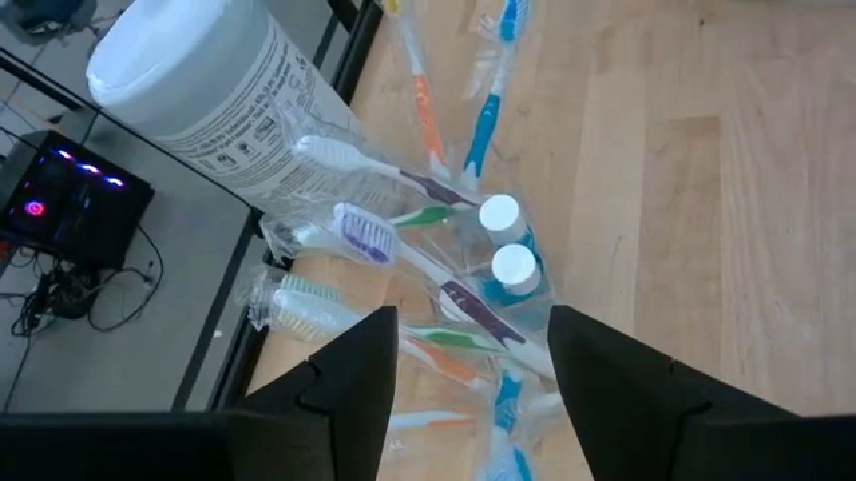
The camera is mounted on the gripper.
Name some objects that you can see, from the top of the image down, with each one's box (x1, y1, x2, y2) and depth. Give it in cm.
1. white plastic canister: [87, 0, 360, 202], 22.0 cm
2. black electronic box: [0, 131, 154, 269], 186.9 cm
3. small white-capped bottle: [479, 194, 531, 246], 23.5 cm
4. small white-capped bottle: [491, 243, 542, 297], 21.9 cm
5. green toothbrush: [403, 326, 507, 354], 22.0 cm

